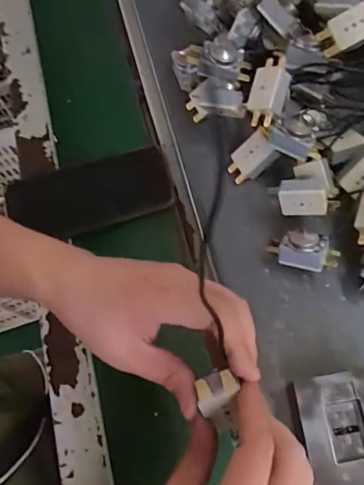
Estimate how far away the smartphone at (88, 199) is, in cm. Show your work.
Edge pixels: (7, 216), (168, 173)
Real span across the view ≈ 16.9 cm
Apparent span = √((168 - 7)² + (216 - 173)²) = 167 px
Focal length ≈ 440 px
Distance = focal length × real span / apparent span = 440 × 16.9 / 167 = 44.5 cm
